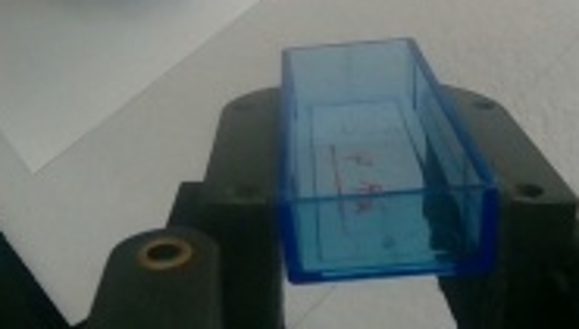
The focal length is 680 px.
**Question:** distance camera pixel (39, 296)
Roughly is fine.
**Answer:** about 21 cm

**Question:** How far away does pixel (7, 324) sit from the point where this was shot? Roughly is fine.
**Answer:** about 20 cm

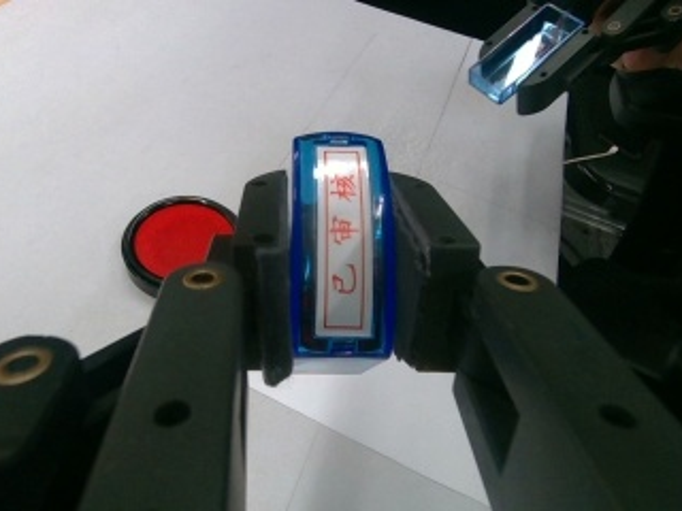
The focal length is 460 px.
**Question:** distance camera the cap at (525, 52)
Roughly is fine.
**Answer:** about 24 cm

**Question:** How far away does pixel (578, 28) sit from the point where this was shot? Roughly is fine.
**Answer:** about 22 cm

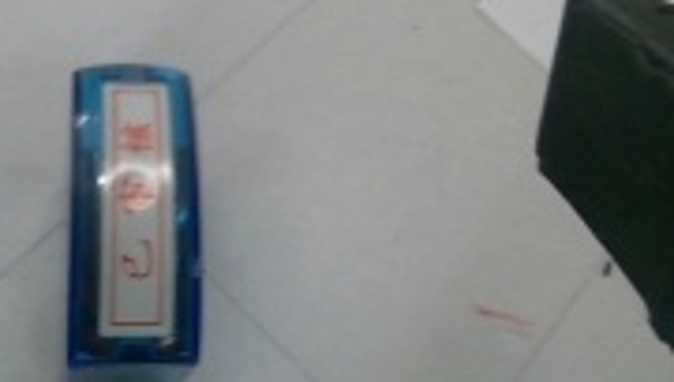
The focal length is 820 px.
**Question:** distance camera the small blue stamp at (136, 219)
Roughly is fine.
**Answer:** about 13 cm

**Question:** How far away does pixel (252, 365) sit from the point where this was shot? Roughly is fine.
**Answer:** about 17 cm

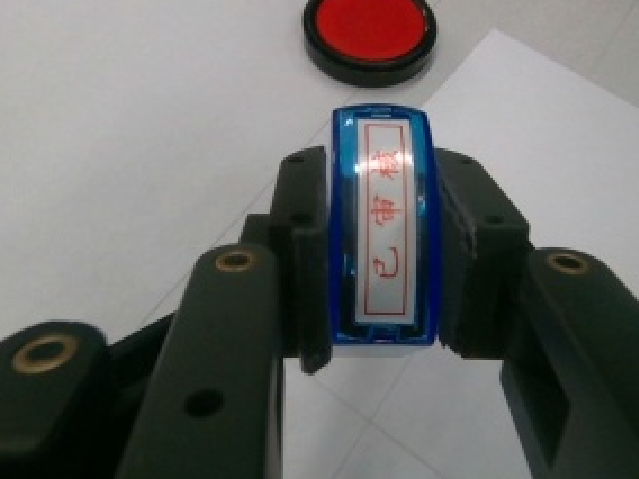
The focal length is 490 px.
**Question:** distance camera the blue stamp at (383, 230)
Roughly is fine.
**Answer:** about 9 cm

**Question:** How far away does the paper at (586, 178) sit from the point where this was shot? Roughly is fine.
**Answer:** about 22 cm

